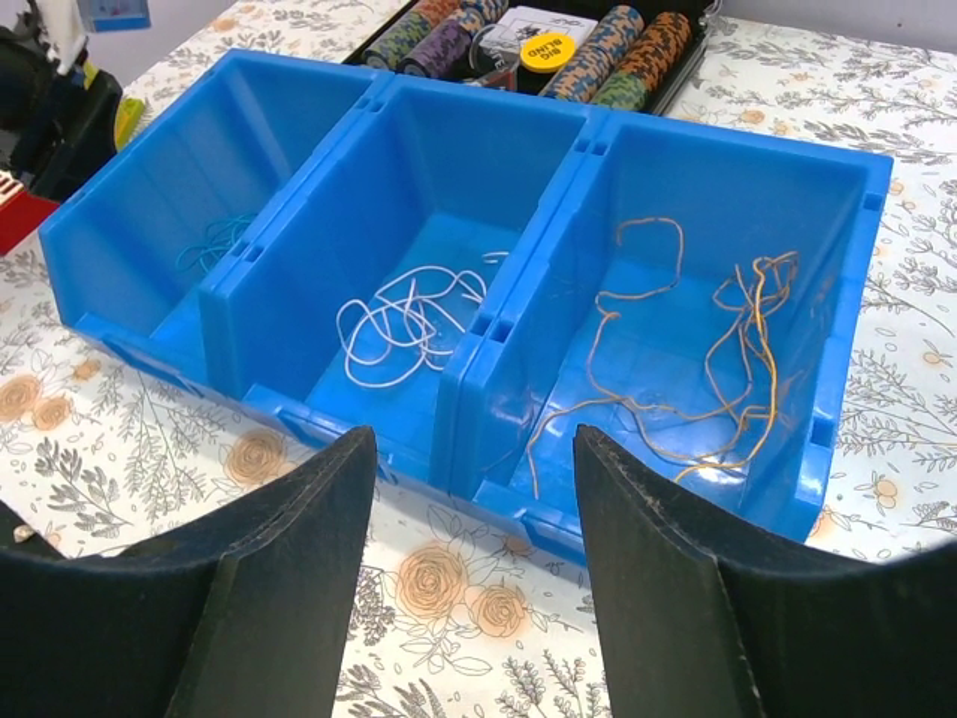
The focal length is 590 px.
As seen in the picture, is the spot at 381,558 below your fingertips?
Yes.
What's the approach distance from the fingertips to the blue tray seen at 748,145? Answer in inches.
8.5 in.
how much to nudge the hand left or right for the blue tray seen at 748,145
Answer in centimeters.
Estimate: 14.7 cm right.
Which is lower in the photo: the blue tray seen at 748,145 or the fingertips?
In the photo, the fingertips appear lower than the blue tray seen at 748,145.
